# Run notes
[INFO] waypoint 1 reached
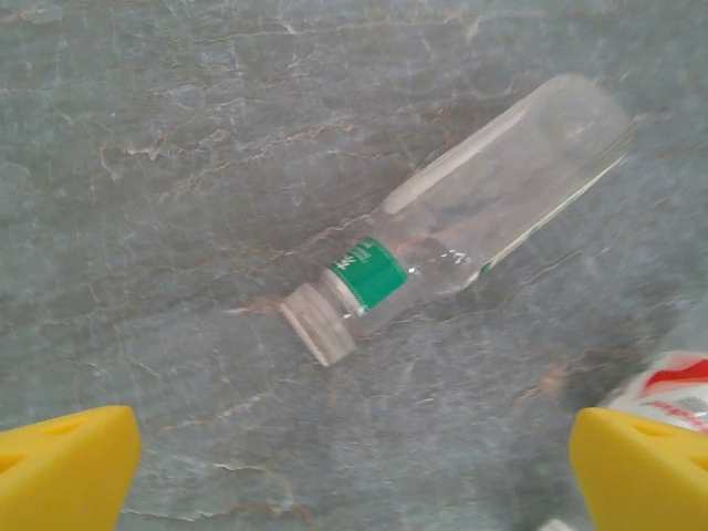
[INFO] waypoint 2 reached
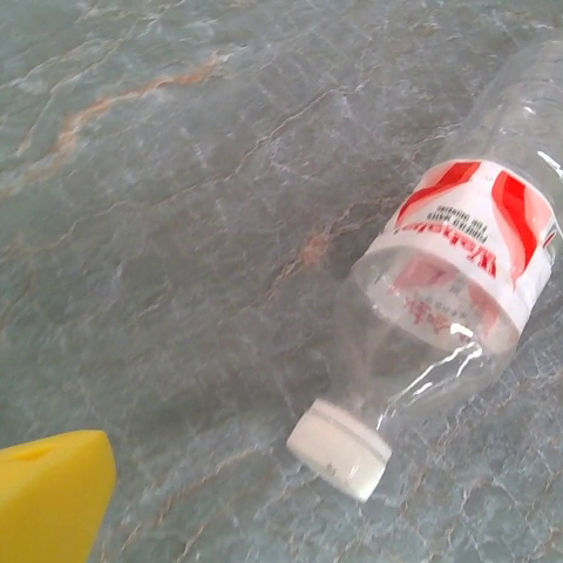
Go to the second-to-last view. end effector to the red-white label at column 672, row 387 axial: 8 cm
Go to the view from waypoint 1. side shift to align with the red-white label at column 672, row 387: 14 cm to the right
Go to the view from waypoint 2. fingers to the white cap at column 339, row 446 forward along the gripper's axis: 3 cm
